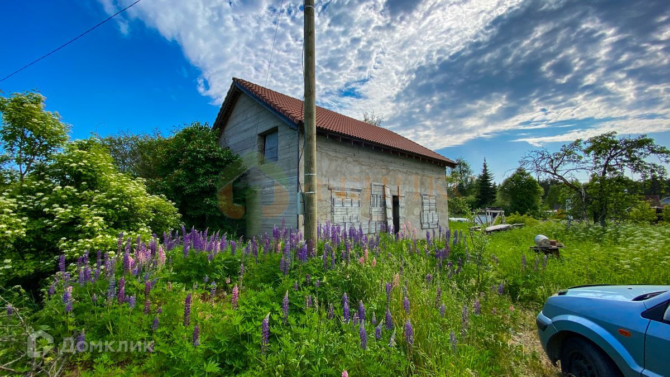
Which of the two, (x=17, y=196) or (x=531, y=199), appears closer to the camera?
(x=17, y=196)

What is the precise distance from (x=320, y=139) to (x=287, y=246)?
6235 mm

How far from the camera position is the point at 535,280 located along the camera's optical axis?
548 centimetres

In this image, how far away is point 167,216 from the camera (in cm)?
919

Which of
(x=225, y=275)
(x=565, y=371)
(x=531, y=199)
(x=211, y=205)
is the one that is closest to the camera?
(x=565, y=371)

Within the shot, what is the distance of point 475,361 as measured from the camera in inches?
111

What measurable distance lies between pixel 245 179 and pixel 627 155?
58.2 feet

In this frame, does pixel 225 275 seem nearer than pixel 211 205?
Yes

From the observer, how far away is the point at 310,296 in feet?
11.3

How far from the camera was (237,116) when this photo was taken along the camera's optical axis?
1341 centimetres

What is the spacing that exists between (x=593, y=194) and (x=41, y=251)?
20960 millimetres

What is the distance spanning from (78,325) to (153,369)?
128 cm

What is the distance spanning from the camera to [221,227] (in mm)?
11688

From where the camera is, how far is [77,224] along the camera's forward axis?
6805mm

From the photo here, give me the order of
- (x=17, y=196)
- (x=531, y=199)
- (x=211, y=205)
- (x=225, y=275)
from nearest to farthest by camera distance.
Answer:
1. (x=225, y=275)
2. (x=17, y=196)
3. (x=211, y=205)
4. (x=531, y=199)

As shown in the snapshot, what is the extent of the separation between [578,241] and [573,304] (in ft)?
32.7

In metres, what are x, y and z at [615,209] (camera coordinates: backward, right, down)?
(-11.89, 12.98, 0.98)

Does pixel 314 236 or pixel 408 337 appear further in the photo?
pixel 314 236

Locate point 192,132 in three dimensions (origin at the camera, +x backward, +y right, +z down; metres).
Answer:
(-12.66, -7.02, -2.76)

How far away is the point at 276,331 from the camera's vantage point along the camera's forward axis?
2826 millimetres

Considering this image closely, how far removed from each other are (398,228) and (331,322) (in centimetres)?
1080

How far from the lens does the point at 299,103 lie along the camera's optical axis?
14.1m

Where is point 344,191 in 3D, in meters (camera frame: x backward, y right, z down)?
(-10.74, 0.39, 0.14)
